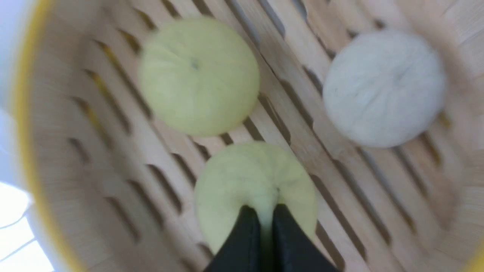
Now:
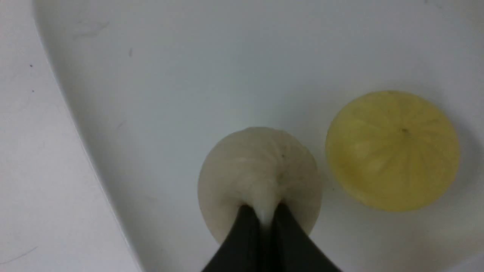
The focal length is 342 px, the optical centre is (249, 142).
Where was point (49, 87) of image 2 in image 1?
out of view
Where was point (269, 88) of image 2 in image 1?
out of view
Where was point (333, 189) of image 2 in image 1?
out of view
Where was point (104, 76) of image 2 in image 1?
out of view
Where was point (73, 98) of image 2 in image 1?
out of view
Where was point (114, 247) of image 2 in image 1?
out of view
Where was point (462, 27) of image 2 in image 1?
out of view
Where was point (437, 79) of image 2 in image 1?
out of view
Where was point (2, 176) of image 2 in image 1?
out of view
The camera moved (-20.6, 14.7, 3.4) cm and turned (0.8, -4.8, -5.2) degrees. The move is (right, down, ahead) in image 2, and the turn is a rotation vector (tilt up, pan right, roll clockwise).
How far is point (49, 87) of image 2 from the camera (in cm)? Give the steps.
Match in image 1: out of view, so can't triangulate
Depth: about 20.5 cm
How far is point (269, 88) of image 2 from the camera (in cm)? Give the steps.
Match in image 1: out of view, so can't triangulate
Depth: about 18.6 cm
